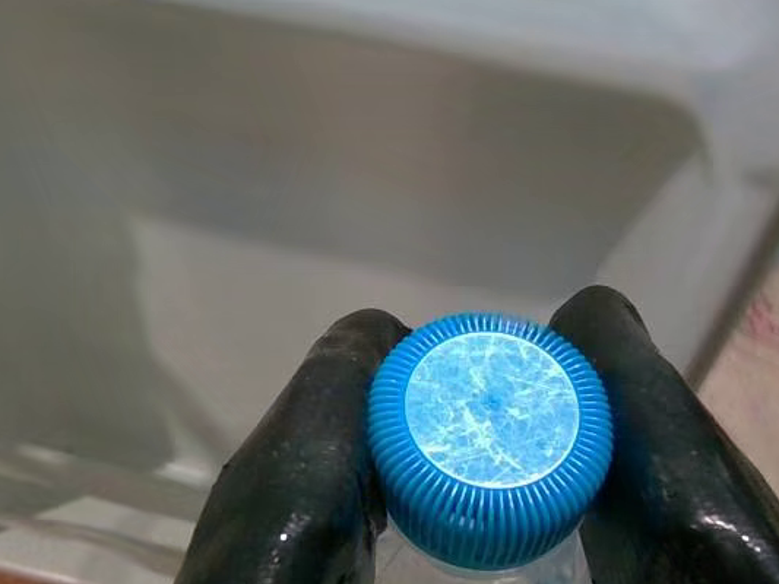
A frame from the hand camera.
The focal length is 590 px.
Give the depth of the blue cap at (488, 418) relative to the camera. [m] 0.069 metres
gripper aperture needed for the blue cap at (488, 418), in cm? 2.8 centimetres
